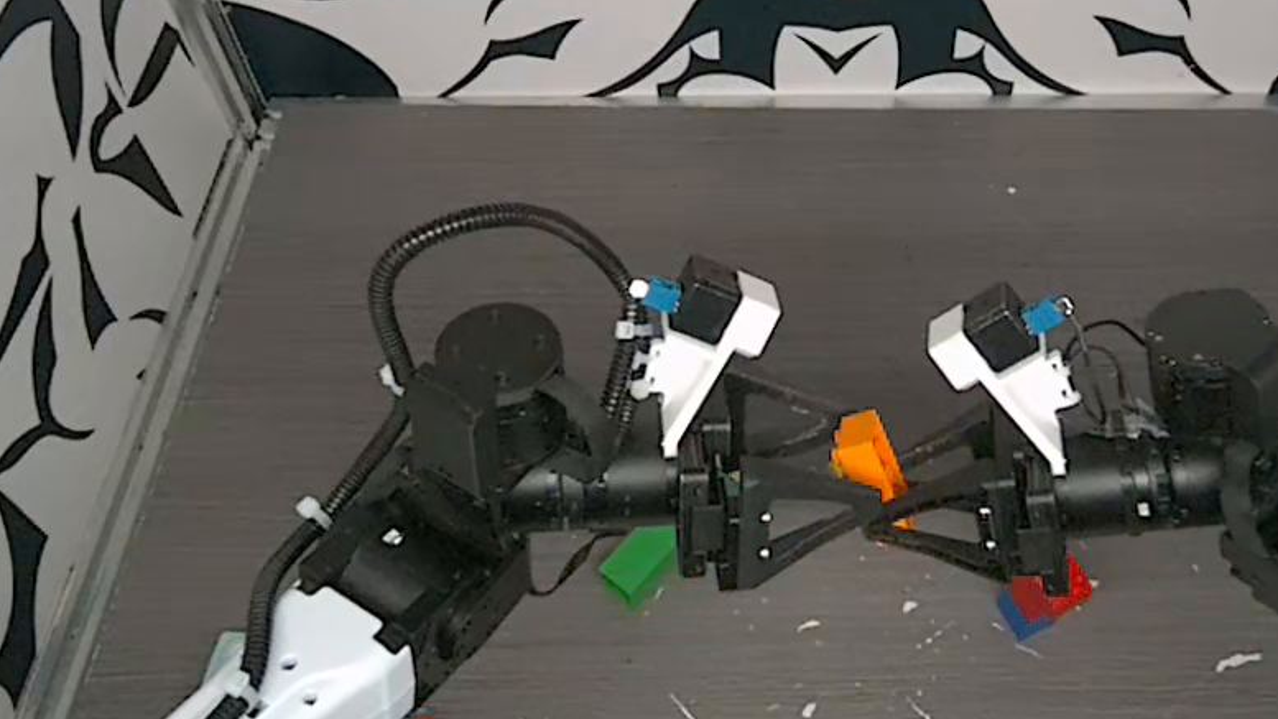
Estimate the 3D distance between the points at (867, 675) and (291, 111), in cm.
78.5
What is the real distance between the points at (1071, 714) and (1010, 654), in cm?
5.7
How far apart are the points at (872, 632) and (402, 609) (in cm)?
44.8
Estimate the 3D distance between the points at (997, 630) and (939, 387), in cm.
37.6
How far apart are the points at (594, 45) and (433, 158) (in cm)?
20.6
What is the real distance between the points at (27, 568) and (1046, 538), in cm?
77.6
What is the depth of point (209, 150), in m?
1.251
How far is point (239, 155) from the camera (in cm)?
125.7
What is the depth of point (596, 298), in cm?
59.1
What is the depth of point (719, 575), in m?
0.603
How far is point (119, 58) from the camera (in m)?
1.054
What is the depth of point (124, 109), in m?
1.068
